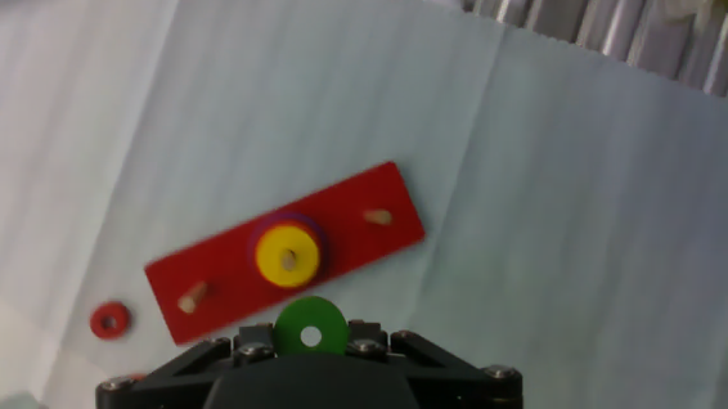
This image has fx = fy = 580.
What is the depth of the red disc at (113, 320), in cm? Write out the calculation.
True span ≈ 2.4 cm
Opposite edges: (90, 320), (129, 320)
Apparent span = 129 - 90 = 39 px
Depth = focal length · true span / apparent span = 580 · 2.4 / 39 = 35.7 cm
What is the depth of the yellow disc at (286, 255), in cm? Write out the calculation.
True span ≈ 3.8 cm
Opposite edges: (256, 255), (319, 255)
Apparent span = 319 - 256 = 63 px
Depth = focal length · true span / apparent span = 580 · 3.8 / 63 = 35.0 cm
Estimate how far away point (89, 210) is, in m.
0.382
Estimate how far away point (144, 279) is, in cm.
38.3
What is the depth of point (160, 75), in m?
0.387
